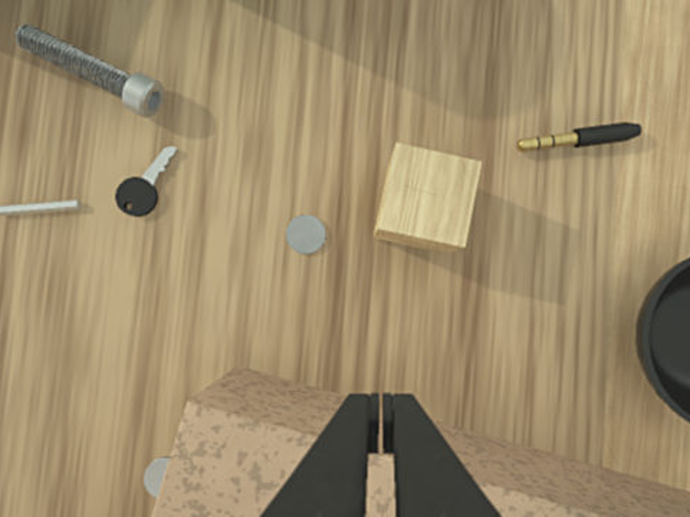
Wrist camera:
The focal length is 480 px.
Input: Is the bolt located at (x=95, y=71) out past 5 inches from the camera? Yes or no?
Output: yes
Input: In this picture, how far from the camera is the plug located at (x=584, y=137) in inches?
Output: 9
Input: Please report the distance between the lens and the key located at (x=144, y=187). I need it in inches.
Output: 9
